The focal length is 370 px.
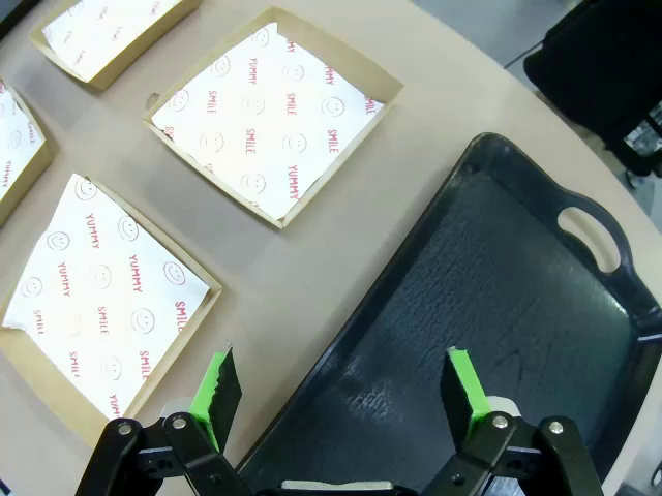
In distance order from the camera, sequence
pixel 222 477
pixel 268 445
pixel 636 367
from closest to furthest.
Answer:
pixel 222 477, pixel 268 445, pixel 636 367

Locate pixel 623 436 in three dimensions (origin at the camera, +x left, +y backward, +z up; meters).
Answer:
(-0.268, -0.241, -0.166)

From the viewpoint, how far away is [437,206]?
25.8 centimetres

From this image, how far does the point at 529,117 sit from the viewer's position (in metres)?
0.309

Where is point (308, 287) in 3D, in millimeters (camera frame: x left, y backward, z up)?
(16, -255, -21)

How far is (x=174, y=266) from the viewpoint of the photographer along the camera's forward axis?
0.768 feet

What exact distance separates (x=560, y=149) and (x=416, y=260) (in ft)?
0.656

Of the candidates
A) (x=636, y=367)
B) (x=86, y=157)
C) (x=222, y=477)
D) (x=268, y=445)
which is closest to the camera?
(x=222, y=477)

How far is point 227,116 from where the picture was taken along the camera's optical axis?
26.7 cm

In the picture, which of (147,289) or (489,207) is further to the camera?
(489,207)

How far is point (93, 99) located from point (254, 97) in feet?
0.474

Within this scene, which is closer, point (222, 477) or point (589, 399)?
point (222, 477)

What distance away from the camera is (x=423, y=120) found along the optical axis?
0.952ft

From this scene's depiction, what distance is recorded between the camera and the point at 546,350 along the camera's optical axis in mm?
265

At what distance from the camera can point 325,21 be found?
0.297 meters

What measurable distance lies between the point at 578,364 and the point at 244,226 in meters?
0.299

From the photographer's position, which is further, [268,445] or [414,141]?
[414,141]

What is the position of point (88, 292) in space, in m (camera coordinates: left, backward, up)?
(0.176, -0.231, -0.026)

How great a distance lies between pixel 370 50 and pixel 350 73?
4.1cm

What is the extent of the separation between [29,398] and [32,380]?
1.53 inches

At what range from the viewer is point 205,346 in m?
0.238

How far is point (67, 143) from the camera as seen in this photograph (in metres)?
0.246

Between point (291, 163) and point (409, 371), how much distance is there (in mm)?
170
